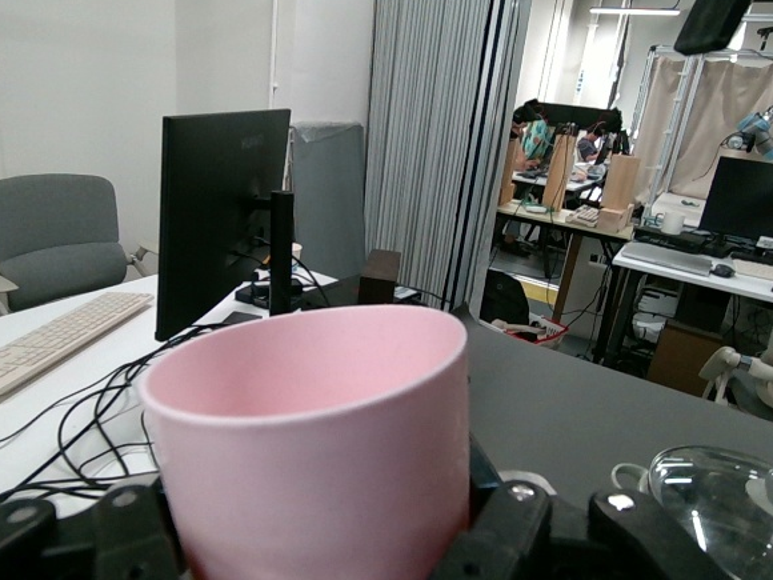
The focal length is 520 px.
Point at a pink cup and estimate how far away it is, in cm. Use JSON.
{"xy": [309, 432], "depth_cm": 8.3}
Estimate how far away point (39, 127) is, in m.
2.047
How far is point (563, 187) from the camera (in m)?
2.691
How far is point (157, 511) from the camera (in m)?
0.107
